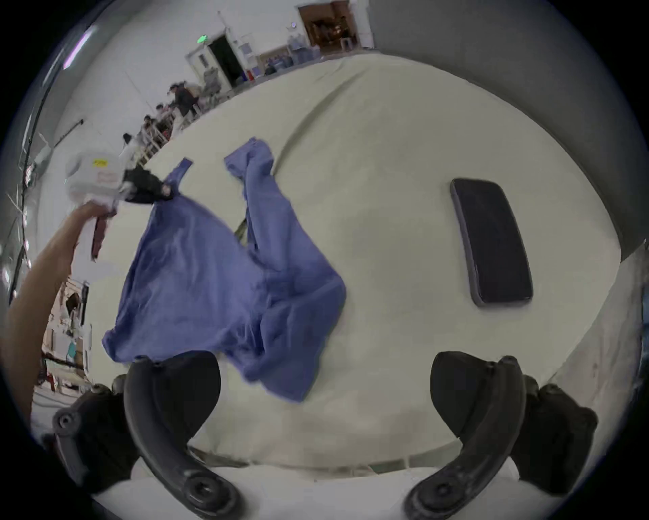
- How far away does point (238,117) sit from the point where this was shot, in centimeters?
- 59.3 cm
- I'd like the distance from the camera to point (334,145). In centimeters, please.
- 29.9 cm
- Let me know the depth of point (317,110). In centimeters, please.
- 39.6 cm
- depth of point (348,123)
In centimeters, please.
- 32.7 cm
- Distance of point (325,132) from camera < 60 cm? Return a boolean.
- True
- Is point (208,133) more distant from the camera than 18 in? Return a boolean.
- True
